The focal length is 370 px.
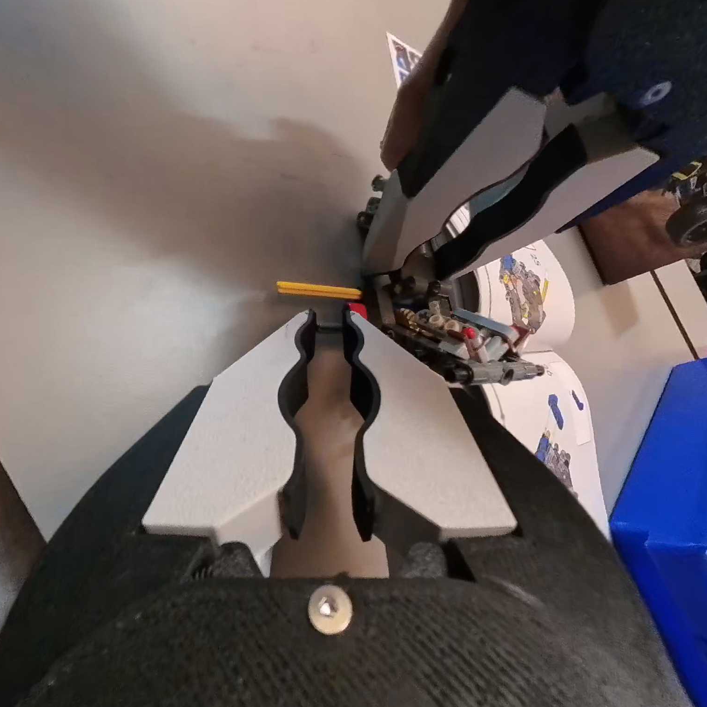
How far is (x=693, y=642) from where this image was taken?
231mm

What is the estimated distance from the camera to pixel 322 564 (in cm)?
13.7

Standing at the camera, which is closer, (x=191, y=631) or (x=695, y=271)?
(x=191, y=631)

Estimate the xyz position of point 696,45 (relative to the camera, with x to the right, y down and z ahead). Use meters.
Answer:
(0.073, -0.066, 0.085)

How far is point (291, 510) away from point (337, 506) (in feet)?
0.257

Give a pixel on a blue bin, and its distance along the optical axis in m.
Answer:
(704,506), 0.230 m

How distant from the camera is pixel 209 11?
0.172 metres

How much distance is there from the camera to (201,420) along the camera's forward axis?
0.082 m

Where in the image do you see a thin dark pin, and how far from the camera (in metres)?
(328, 326), 0.163 metres

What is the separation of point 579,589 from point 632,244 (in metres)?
0.379

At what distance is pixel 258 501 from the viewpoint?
66 millimetres

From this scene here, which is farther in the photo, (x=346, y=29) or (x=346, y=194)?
(x=346, y=29)

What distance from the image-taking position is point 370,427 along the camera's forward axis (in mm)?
83

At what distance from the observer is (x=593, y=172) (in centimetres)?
12.5

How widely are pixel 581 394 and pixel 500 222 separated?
16.0 centimetres

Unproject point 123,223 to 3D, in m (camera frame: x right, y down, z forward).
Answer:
(-0.081, -0.045, 0.125)

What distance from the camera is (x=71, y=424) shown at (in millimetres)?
102

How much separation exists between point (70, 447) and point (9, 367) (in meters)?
0.027

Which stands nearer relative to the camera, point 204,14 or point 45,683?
point 45,683
